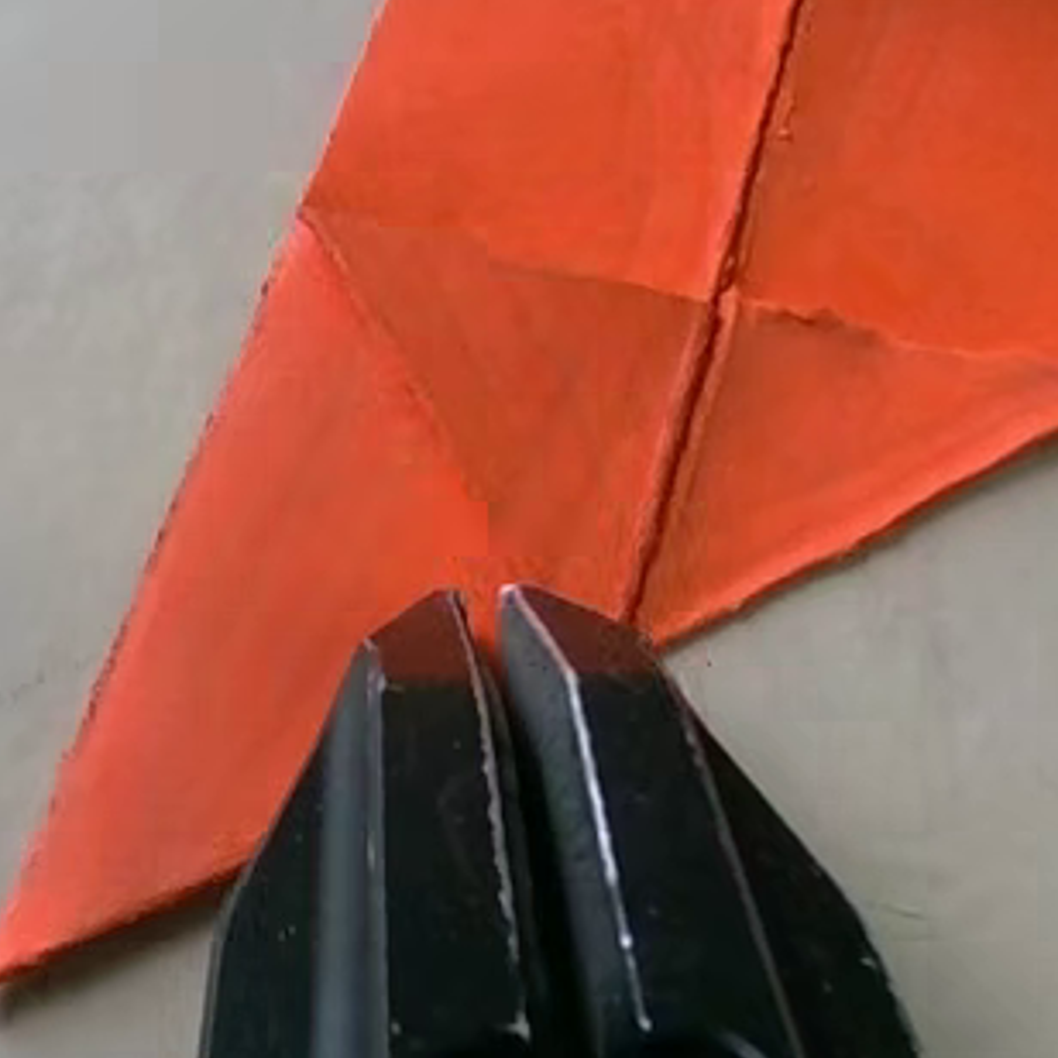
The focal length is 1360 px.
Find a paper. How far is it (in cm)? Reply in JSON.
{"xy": [740, 197], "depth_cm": 12.5}
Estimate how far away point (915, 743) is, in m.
0.105
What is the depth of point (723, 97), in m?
0.131
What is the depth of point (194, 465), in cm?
11.6
